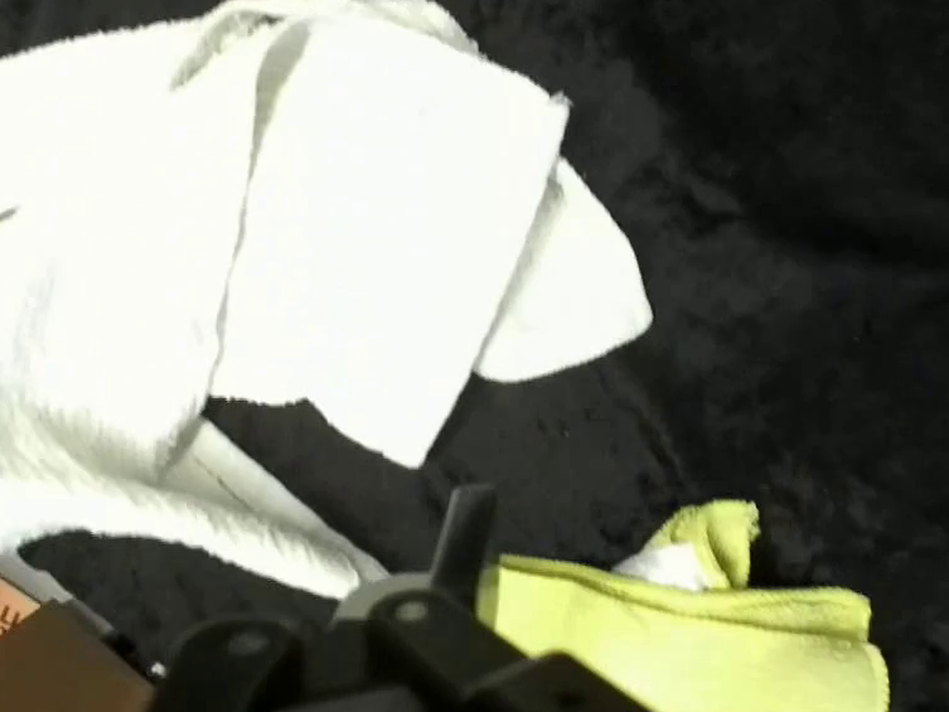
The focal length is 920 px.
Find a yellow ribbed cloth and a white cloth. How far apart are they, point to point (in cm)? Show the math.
Yellow ribbed cloth: at (729, 654), depth ≈ 32.5 cm
White cloth: at (247, 203), depth ≈ 30.6 cm
Difference across the image ≈ 22.4 cm
Depth difference = 32.5 - 30.6 = 1.9 cm
Distance = sqrt(difference across the image^2 + depth difference^2) = sqrt(22.4^2 + 1.9^2) = 22.5 cm
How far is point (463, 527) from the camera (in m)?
0.14
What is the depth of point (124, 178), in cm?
32.3
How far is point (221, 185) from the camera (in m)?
0.30
